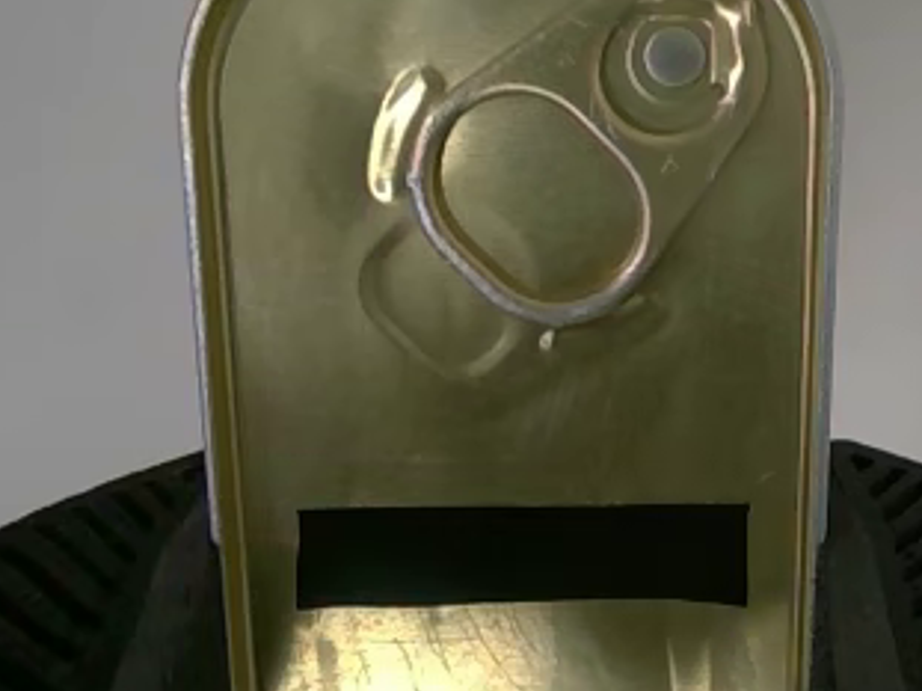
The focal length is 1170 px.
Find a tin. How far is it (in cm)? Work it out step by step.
Location: (508, 131)
Opposite edges: (209, 421), (822, 421)
Size in the image = 822 - 209 = 613 px
Actual size ≈ 5.2 cm
Depth = focal length * actual size / size in the image = 1170 * 5.2 / 613 = 9.9 cm
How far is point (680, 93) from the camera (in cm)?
9.4
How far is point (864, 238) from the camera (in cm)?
26.3
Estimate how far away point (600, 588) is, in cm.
10.1
